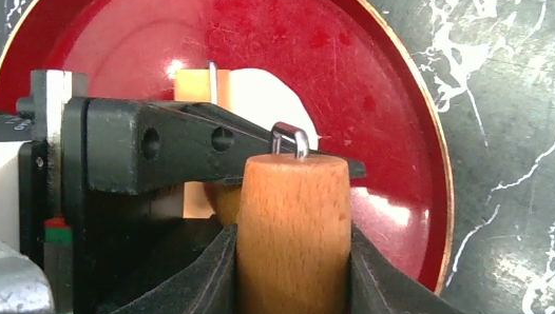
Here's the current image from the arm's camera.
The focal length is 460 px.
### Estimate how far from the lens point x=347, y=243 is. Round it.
12 centimeters

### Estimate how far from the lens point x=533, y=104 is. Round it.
22 centimeters

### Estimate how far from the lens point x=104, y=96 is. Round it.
30 centimeters

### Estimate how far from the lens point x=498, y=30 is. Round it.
22 centimeters

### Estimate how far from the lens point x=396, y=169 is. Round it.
25 centimeters

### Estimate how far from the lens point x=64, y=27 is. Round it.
30 centimeters

